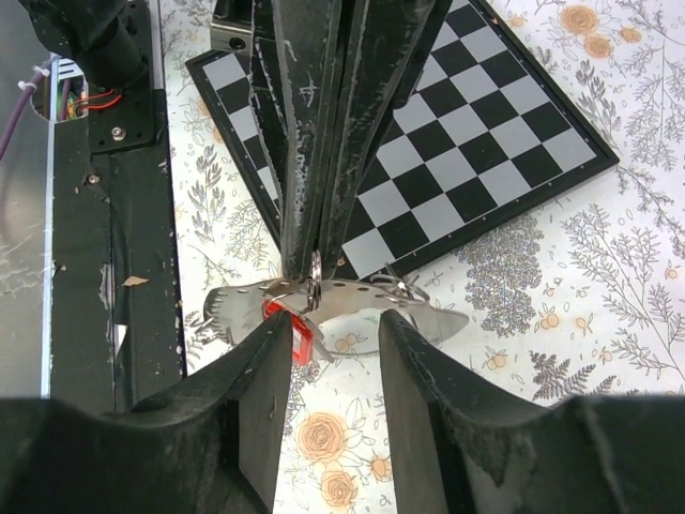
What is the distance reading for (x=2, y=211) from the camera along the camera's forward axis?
466 mm

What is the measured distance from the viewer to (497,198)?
42.2 centimetres

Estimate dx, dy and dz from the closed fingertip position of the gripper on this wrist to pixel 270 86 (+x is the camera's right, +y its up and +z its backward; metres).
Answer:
(-0.022, 0.077, -0.006)

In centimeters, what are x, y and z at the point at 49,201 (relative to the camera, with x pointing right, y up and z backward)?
(-29.9, 5.6, -46.7)

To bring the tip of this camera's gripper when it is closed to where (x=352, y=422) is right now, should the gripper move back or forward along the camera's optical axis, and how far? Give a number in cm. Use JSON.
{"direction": "forward", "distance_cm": 23.7}

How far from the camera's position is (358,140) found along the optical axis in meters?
0.13

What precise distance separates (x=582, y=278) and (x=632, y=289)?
4.3cm

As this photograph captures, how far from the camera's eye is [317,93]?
0.12 m

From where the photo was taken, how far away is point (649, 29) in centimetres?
49.8

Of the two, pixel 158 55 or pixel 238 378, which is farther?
pixel 158 55

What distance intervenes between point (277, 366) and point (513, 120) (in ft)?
1.35

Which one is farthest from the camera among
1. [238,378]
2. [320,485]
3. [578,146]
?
[578,146]

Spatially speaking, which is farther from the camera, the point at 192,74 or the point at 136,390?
the point at 192,74

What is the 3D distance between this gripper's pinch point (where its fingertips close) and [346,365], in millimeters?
263

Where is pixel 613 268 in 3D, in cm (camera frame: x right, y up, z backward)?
(24.4, -1.0, -41.6)

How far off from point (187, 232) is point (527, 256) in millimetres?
321

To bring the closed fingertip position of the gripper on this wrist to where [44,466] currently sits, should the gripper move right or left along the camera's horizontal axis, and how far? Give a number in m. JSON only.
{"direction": "left", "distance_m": 0.018}

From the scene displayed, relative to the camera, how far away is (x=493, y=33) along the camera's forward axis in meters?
0.48

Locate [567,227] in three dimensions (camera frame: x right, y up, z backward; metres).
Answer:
(0.209, 0.027, -0.431)

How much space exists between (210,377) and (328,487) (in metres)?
0.33

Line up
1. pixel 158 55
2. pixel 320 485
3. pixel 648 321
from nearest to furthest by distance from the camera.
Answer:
1. pixel 320 485
2. pixel 648 321
3. pixel 158 55

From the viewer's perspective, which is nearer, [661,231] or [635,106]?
[661,231]

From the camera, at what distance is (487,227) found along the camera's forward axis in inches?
16.34

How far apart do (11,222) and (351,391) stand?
0.38 m

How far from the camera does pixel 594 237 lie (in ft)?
1.40

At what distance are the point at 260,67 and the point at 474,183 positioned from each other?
0.30 meters

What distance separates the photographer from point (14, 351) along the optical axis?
41.8 centimetres
